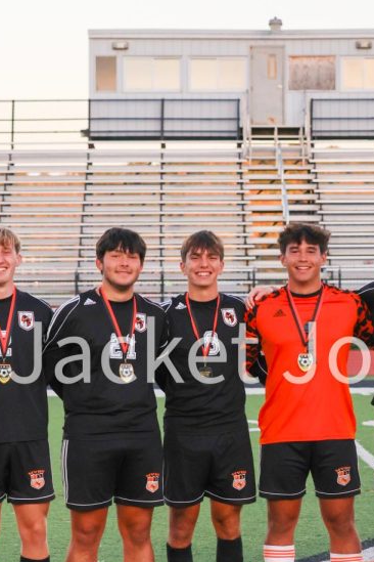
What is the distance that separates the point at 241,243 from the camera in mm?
23686

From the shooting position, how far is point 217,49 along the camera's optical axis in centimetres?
2925

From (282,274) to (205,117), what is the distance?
770 centimetres

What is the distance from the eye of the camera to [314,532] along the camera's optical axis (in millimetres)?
7132

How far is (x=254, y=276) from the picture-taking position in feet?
73.0

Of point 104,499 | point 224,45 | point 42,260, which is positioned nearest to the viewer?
point 104,499

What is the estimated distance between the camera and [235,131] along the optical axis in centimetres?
2865

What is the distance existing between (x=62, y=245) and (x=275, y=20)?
9.46 metres

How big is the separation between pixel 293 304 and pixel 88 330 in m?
0.92

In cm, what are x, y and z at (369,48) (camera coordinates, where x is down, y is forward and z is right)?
(-577, 2933, 455)

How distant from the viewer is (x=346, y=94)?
28.9m

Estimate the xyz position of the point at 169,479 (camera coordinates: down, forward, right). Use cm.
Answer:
(87, 510, -8)

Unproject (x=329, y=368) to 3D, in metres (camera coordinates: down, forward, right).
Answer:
(0.38, 5.10, 0.62)

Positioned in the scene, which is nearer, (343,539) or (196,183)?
(343,539)

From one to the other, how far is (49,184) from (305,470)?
21.5 meters

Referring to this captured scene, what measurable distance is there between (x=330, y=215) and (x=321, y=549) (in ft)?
59.8

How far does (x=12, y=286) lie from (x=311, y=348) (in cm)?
132

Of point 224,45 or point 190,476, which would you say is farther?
point 224,45

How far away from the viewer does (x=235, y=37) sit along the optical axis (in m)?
29.2

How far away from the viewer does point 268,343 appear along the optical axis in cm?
514

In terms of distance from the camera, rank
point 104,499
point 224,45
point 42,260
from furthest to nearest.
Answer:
point 224,45 → point 42,260 → point 104,499

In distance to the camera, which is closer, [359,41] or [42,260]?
[42,260]

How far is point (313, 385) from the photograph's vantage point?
200 inches
